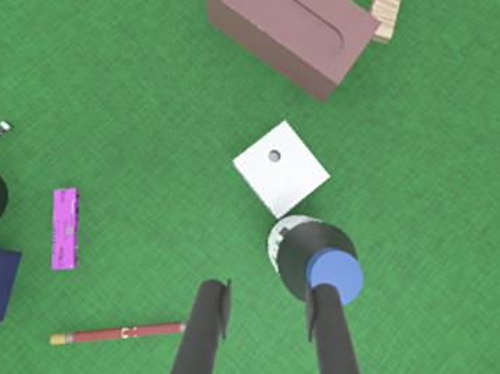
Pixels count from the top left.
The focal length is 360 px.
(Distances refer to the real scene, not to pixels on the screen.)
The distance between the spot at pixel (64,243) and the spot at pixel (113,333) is 93 mm.
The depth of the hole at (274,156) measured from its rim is 22 mm.
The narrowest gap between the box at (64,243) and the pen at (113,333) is 57 mm.
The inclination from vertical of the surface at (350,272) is 90°.
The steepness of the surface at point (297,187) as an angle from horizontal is 0°.
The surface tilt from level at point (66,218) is 2°.
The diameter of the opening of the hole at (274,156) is 12 mm.
